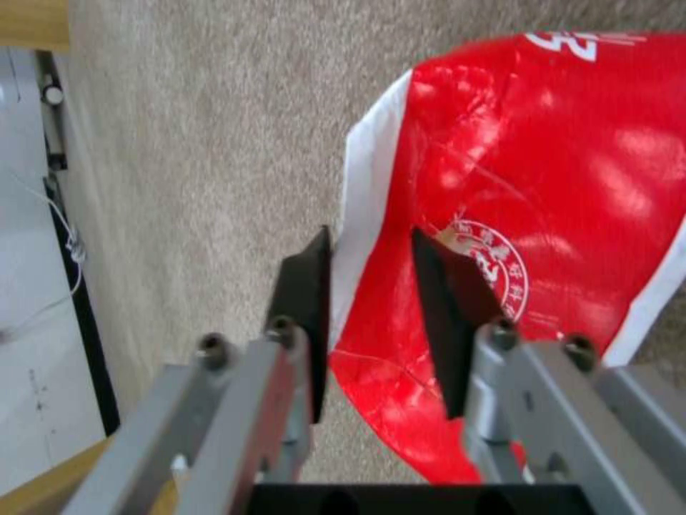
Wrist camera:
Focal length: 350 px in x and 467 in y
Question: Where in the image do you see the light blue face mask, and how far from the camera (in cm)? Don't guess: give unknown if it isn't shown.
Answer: unknown

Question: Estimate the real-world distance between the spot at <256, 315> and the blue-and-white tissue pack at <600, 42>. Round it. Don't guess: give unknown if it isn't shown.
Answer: unknown

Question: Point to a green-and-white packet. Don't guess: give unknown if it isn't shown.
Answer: unknown

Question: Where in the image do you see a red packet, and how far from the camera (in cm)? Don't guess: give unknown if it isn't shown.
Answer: <543, 187>, 12 centimetres

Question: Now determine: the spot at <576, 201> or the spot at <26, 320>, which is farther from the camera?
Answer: The spot at <26, 320>.

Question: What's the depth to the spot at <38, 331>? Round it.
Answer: 120 centimetres.

